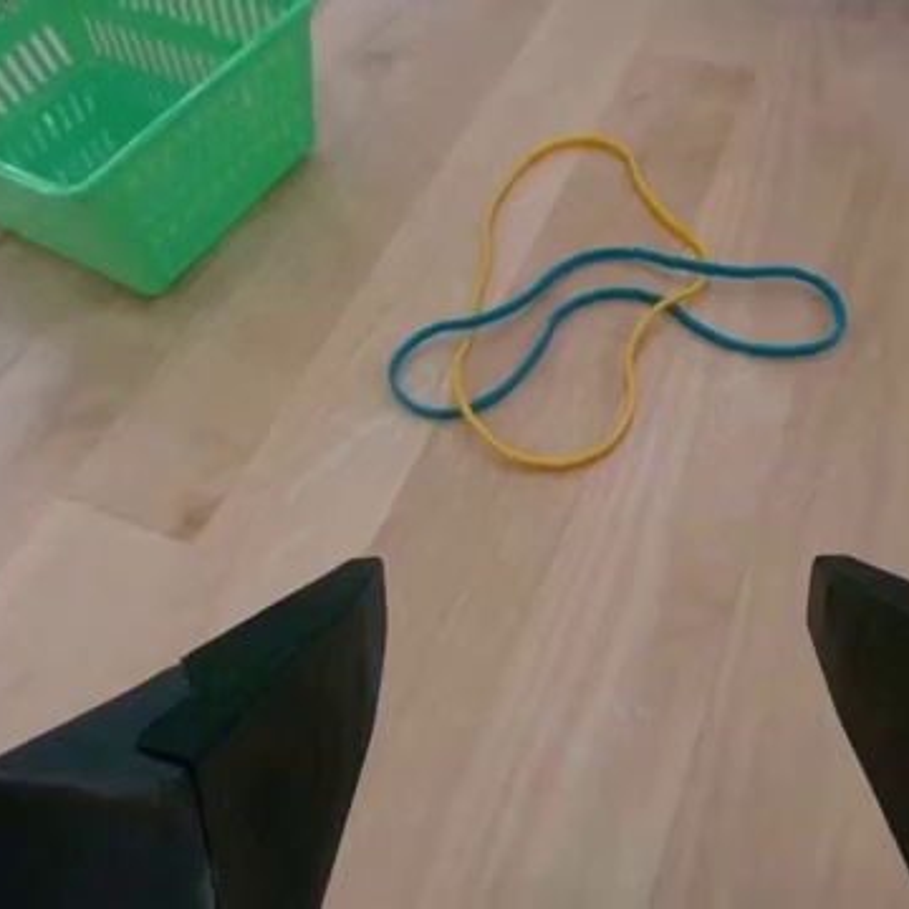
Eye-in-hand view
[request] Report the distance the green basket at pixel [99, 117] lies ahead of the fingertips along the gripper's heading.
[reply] Approximately 258 mm
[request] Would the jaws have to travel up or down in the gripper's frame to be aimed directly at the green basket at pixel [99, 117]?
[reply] Up
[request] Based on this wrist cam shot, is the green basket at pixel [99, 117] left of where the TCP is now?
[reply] Yes
